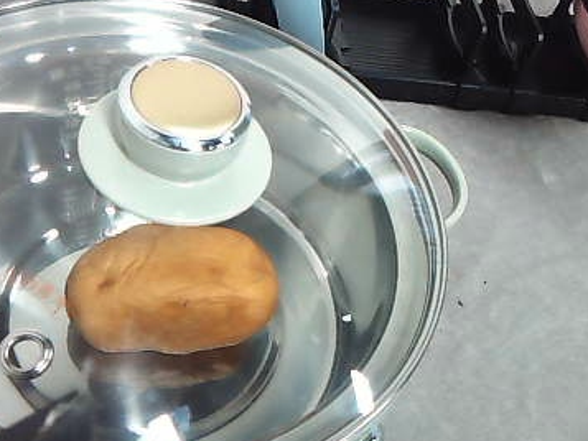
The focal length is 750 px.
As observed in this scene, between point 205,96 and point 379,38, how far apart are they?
38.8 cm

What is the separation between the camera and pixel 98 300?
13.28 inches

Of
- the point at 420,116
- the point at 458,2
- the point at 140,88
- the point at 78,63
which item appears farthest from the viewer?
the point at 458,2

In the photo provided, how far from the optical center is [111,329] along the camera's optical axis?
1.120 feet

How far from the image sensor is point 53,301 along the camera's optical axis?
394mm

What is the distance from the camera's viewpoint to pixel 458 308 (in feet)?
1.604

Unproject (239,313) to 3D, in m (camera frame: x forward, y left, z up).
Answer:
(0.348, 0.025, -0.043)

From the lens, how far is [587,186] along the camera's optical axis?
593mm

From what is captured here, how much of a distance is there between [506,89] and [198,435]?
392 millimetres

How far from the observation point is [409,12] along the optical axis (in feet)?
2.153

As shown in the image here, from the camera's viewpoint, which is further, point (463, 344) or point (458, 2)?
point (458, 2)

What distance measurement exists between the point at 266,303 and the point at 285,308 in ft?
0.185

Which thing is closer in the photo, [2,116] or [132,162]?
[132,162]

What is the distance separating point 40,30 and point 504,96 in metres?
0.385

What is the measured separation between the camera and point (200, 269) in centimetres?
34.2

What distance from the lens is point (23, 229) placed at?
395mm

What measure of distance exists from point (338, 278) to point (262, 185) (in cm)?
13.2

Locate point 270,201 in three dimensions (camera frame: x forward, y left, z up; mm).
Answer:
(438, 13, 11)

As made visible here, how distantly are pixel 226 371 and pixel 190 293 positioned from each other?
6.6 centimetres

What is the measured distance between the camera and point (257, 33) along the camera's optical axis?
390mm

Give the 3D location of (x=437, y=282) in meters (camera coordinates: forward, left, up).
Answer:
(0.321, -0.062, -0.027)

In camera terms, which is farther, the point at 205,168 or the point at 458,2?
the point at 458,2

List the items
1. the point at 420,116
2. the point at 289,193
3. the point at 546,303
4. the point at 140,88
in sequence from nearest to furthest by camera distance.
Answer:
the point at 140,88 → the point at 289,193 → the point at 546,303 → the point at 420,116
